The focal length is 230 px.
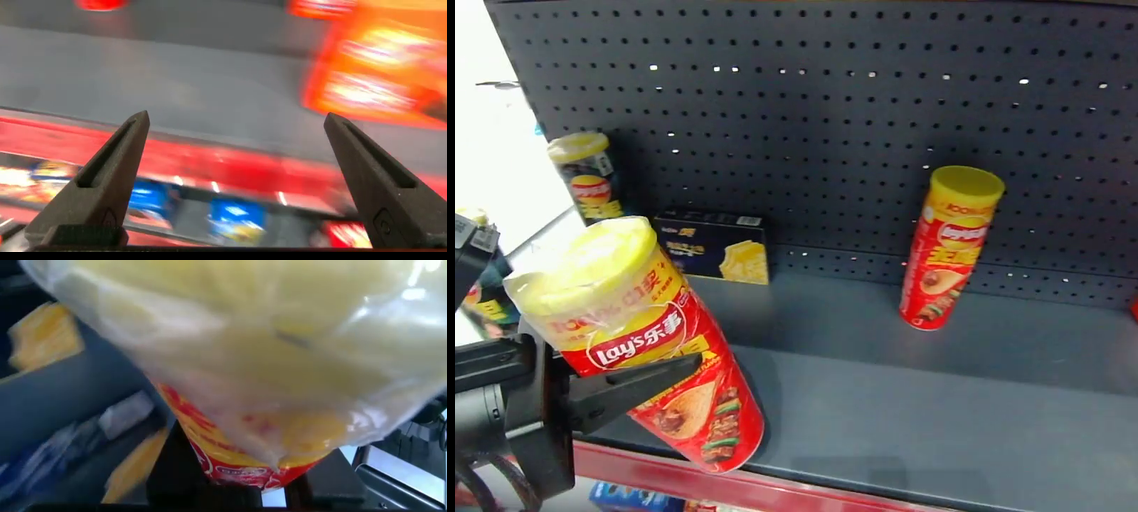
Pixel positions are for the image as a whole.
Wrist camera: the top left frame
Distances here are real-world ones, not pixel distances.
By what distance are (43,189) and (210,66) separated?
50.9cm

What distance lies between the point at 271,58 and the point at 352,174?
8.47 inches

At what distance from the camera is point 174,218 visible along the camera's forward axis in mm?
598

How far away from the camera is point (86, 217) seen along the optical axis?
63 mm

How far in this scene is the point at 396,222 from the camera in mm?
71

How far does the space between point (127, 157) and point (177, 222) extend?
561mm

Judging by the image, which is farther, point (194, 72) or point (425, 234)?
point (194, 72)

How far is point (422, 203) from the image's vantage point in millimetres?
69

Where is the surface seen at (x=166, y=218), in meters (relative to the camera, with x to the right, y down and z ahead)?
(-0.136, 0.221, 0.545)

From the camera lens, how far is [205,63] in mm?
277

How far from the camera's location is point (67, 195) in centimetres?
7.0

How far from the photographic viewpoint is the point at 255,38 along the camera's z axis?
31.3cm

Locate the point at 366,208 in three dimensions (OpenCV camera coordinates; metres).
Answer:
(0.055, 0.031, 0.086)

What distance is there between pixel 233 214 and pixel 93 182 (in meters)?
0.430

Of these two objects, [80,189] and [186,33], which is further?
[186,33]

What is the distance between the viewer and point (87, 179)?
0.077 meters

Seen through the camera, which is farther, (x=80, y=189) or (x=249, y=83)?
(x=249, y=83)
